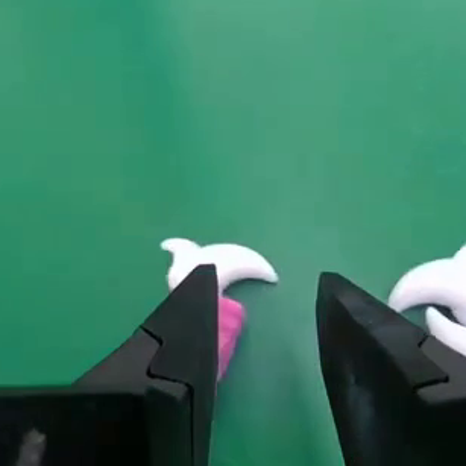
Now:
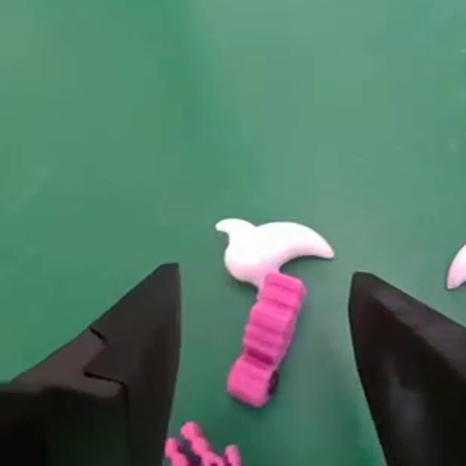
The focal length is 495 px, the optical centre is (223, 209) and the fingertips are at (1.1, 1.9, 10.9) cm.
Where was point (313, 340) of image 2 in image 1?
[251, 364]
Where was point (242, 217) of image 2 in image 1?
[188, 237]
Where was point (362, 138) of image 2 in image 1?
[311, 166]
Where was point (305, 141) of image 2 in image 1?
[257, 165]
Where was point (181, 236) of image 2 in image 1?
[127, 253]
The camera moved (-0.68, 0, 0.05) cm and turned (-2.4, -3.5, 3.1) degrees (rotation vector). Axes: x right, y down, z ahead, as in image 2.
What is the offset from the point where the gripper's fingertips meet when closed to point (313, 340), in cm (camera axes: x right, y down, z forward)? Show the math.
Match in image 1: (251, 364)
Lens distortion: small
With the camera's turn undone = (251, 364) rotated by (2.4, 3.5, -3.1) degrees = (289, 340)
Shift in x = 289 − 313 = -24 px
Pixels from centre = 289 − 223 = 66 px
Depth = (focal length × move right − pixels from centre × move ahead) ÷ shift = (495 × (-0.68) − 66 × 0.05) ÷ (-24) = (-336.6 − 3.3) ÷ (-24) = -339.9 ÷ (-24) = 14.2 cm
Right of the camera = (x − centre x) × depth ÷ focal length = (313 − 223) × 14.2 ÷ 495 = 2.6 cm
Down from the camera = (y − centre y) × depth ÷ focal length = (340 − 209) × 14.2 ÷ 495 = 3.8 cm
Offset = (right, down, depth) − fingertips = (2.6, 3.8, 14.2) − (1.1, 1.9, 10.9) = (1.5, 1.9, 3.3) cm
If I closed now, would that point be between the fingertips? no
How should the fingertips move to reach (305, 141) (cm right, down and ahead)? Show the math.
Match in image 1: (257, 165)
Lens distortion: small
With the camera's turn undone = (257, 165) rotated by (2.4, 3.5, -3.1) degrees = (285, 141)
Shift in x = 285 − 305 = -20 px
Pixels from centre = 285 − 223 = 62 px
Depth = (focal length × move right − pixels from centre × move ahead) ÷ shift = (495 × (-0.68) − 62 × 0.05) ÷ (-20) = (-336.6 − 3.1) ÷ (-20) = -339.7 ÷ (-20) = 17.0 cm
Right of the camera = (x − centre x) × depth ÷ focal length = (305 − 223) × 17.0 ÷ 495 = 2.8 cm
Down from the camera = (y − centre y) × depth ÷ focal length = (141 − 209) × 17.0 ÷ 495 = -2.3 cm
Offset = (right, down, depth) − fingertips = (2.8, -2.3, 17.0) − (1.1, 1.9, 10.9) = (1.7, -4.2, 6.1) cm
If I closed now, would that point be between the fingertips? no
